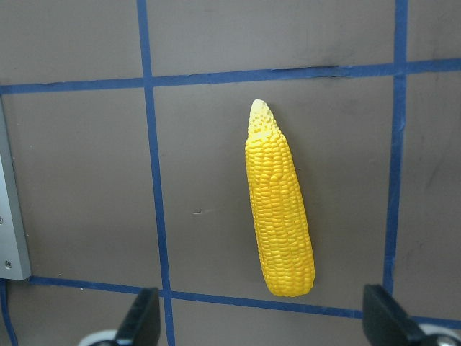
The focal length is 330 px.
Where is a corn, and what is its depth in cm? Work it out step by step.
Pixel: (276, 198)
Edges: (259, 99), (293, 296)
Span in pixels = sqrt((293 - 259)**2 + (296 - 99)**2) = 200 px
Actual span ~ 18.0 cm
Distance from the camera = focal length * actual span / span in pixels = 330 * 18.0 / 200 = 29.7 cm
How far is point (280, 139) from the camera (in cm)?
29.1
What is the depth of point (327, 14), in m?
0.291
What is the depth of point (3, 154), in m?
0.392
